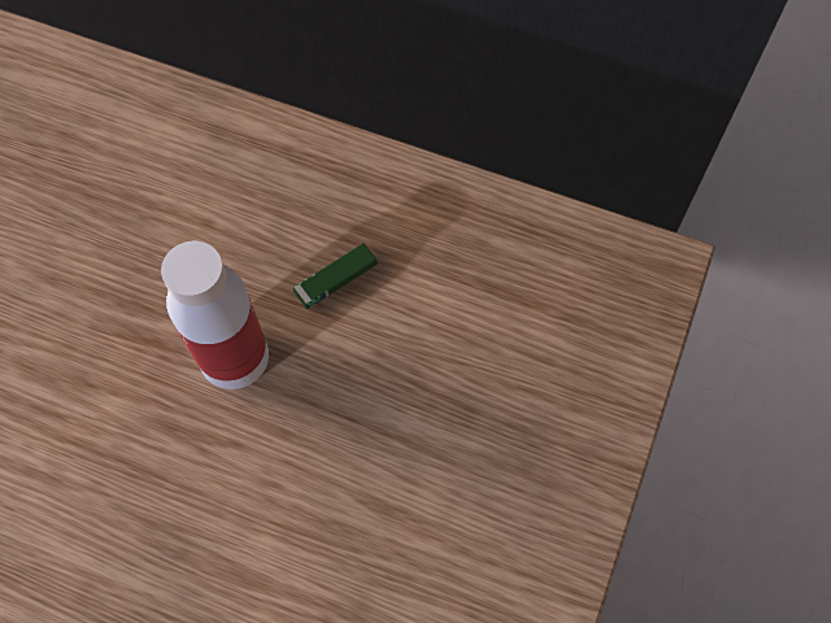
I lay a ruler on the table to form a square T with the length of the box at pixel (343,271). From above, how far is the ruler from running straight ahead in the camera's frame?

36°

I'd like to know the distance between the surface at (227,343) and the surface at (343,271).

11 cm

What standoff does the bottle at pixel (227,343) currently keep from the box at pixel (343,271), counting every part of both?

3 cm

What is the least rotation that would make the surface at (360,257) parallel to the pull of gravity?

90°

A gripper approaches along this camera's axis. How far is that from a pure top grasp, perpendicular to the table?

24°

